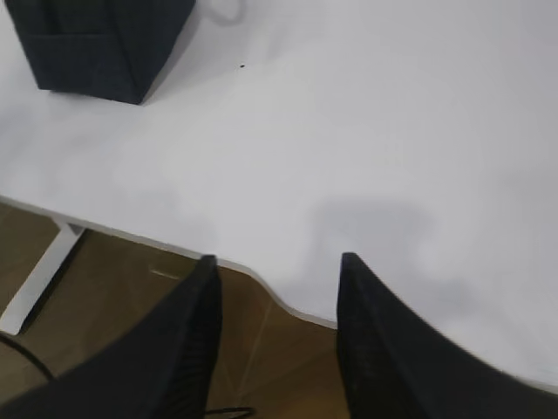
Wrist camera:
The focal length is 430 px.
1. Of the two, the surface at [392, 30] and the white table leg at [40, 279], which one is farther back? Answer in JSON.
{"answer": "white table leg at [40, 279]"}
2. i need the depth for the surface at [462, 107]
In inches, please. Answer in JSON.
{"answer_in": 18.6}
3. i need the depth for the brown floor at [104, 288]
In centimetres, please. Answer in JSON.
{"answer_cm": 122.3}
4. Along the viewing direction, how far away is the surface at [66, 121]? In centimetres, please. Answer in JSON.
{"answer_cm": 46.4}
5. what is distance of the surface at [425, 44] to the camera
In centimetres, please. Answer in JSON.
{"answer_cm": 53.6}
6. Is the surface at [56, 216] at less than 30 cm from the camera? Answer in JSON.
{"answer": false}
